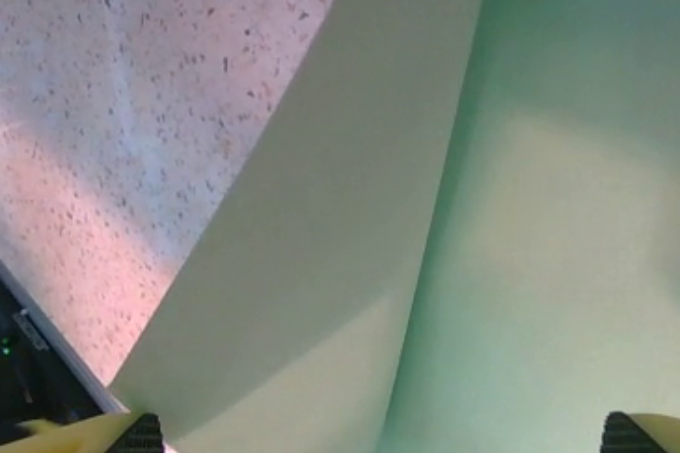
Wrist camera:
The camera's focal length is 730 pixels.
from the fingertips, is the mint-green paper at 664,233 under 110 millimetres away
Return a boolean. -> True
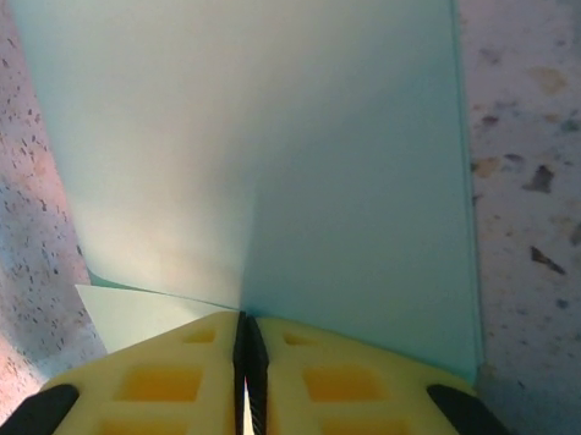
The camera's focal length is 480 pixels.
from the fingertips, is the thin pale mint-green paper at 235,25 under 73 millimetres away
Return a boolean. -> True
